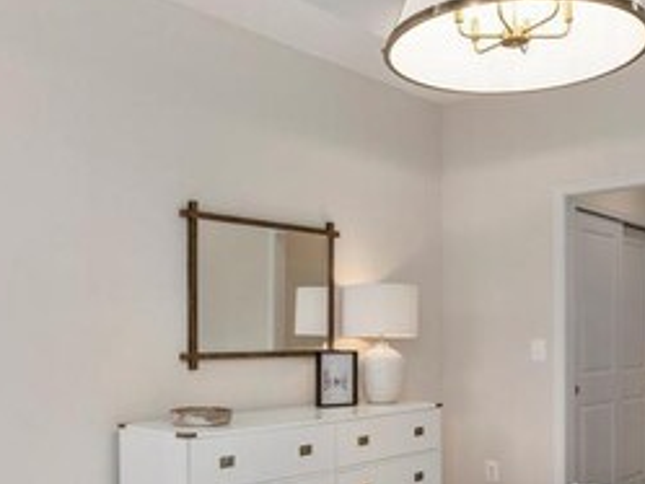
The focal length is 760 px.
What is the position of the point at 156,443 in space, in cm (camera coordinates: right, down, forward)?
(-62, 76, 275)

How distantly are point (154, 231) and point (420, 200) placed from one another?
74.5 inches

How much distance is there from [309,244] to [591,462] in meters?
2.31

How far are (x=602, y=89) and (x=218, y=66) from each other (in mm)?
2002

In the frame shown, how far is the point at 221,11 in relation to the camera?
352cm

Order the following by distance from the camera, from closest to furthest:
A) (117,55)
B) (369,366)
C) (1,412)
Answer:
1. (1,412)
2. (117,55)
3. (369,366)

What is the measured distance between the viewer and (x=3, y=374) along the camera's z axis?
2697 millimetres

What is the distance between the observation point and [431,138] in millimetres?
4737

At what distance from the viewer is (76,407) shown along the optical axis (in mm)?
2877

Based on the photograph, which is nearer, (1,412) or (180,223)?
(1,412)

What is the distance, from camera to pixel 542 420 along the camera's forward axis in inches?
162

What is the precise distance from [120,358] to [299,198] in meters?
1.29

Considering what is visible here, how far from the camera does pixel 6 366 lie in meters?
2.71

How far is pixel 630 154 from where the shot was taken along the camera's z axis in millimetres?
3955

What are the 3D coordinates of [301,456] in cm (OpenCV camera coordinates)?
(-8, 89, 302)

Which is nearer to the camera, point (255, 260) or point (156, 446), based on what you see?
point (156, 446)

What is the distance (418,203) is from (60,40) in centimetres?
225

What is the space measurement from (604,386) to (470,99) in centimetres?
201

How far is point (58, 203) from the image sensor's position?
2.93 m

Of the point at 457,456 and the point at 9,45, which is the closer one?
the point at 9,45

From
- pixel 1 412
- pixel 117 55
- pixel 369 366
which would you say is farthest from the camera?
pixel 369 366

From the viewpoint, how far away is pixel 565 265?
4134mm

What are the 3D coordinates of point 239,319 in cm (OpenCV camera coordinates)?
(-38, 38, 352)
